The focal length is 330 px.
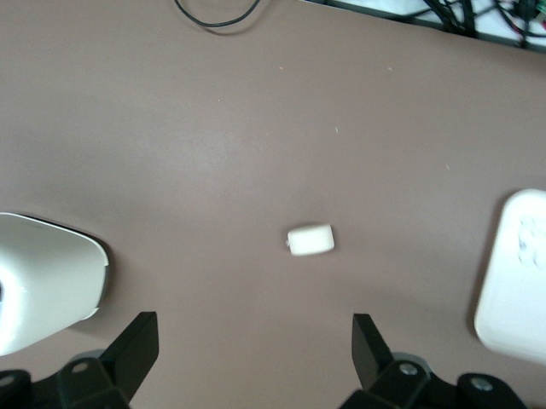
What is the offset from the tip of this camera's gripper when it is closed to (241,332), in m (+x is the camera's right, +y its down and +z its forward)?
(-0.042, 0.127, 0.335)

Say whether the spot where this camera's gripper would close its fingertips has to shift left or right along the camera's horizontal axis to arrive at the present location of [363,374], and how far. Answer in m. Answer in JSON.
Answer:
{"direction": "right", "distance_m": 0.045}

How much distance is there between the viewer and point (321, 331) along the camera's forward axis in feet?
1.594

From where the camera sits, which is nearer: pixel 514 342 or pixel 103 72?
pixel 514 342

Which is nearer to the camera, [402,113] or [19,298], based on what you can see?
[19,298]

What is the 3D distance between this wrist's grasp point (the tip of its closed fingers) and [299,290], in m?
0.332

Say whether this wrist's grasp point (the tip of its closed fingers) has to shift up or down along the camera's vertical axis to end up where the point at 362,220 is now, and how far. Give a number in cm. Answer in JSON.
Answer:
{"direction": "up", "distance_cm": 4.5}

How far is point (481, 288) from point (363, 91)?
0.323m

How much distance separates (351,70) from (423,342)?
40.3cm

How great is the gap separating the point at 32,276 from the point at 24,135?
0.925ft

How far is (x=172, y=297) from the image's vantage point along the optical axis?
0.510 meters

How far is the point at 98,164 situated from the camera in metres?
0.519

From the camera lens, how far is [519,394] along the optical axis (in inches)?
17.95

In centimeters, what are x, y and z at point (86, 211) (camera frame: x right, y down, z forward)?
(-30.1, 0.6, 52.4)

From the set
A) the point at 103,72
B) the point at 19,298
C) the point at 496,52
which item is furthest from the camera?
the point at 103,72

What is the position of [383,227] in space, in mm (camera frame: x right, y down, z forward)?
(154, 28, 472)

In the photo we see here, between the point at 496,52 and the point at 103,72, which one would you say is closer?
the point at 496,52

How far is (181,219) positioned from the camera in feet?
1.659

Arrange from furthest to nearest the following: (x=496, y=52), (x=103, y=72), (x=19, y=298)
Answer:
(x=103, y=72)
(x=496, y=52)
(x=19, y=298)

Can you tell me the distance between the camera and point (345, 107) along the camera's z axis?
0.474 metres

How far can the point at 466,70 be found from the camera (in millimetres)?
454

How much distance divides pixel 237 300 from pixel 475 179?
0.382 metres

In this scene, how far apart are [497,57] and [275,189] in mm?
356

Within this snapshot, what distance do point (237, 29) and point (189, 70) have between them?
0.094 meters

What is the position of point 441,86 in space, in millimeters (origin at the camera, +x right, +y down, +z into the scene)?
(231, -170, 458)

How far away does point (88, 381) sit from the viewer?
9.8cm

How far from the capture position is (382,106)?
1.535 ft
